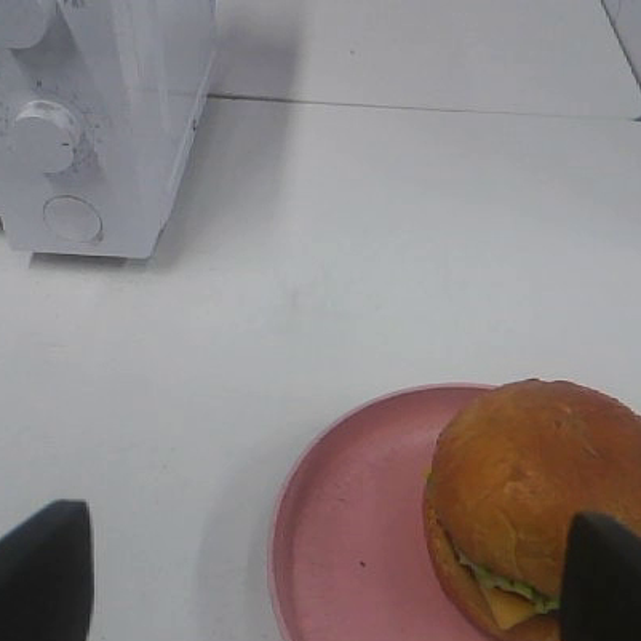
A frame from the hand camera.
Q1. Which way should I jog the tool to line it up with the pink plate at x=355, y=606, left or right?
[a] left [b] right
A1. b

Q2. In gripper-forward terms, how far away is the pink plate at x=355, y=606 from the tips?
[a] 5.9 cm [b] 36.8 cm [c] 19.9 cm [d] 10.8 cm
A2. c

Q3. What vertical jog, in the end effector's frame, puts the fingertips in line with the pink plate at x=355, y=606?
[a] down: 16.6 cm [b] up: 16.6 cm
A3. a

